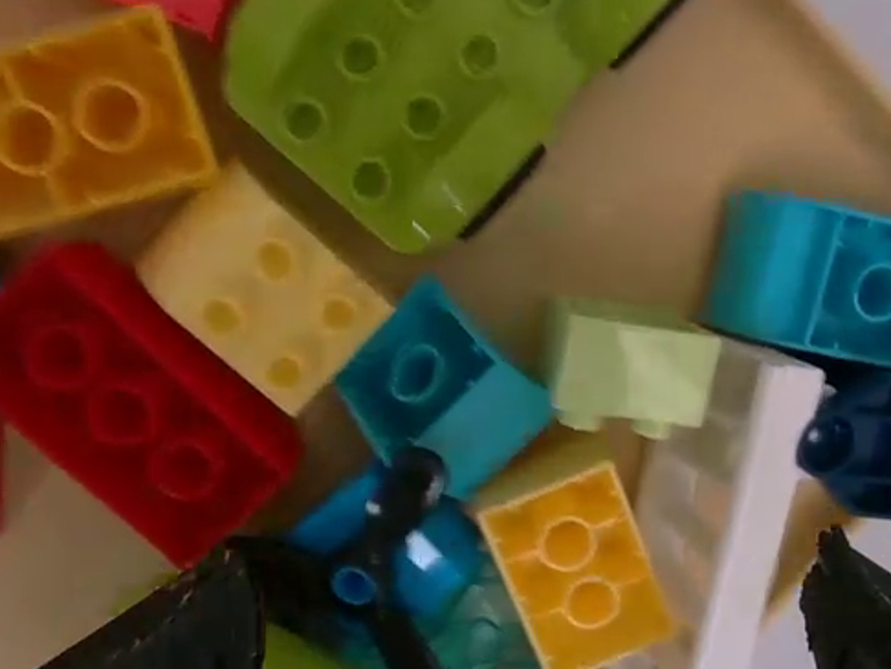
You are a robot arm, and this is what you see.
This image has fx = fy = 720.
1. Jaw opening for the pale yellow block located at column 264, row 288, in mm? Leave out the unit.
32
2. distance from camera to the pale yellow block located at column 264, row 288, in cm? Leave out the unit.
15
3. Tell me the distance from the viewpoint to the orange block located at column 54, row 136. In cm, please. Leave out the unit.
14
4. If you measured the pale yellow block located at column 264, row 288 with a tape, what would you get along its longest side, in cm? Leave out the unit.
4
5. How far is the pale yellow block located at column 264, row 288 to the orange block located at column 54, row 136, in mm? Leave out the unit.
49
